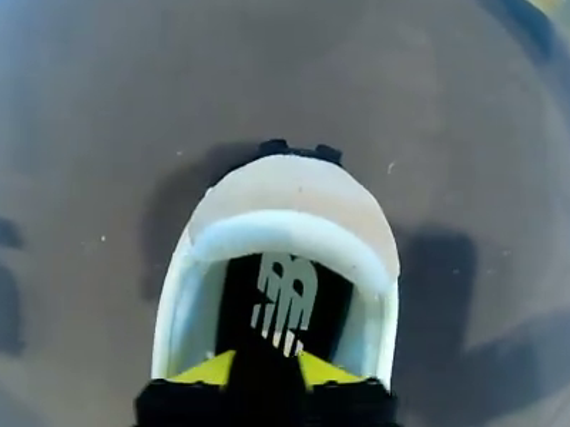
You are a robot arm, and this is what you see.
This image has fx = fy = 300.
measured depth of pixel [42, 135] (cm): 17.3
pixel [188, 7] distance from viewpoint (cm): 17.7
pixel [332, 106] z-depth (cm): 17.7
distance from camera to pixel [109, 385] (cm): 17.1
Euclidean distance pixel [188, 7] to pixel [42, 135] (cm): 14.9
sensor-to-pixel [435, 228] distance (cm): 17.8
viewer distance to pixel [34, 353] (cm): 17.0
